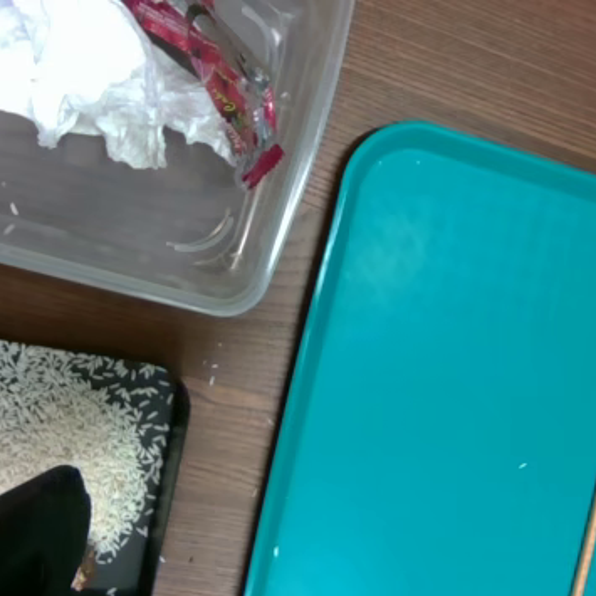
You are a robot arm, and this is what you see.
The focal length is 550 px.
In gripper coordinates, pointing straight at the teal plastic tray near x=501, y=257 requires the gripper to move down.
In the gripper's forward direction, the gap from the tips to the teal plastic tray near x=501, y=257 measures 28 cm.
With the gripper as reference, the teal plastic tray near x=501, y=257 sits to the right.
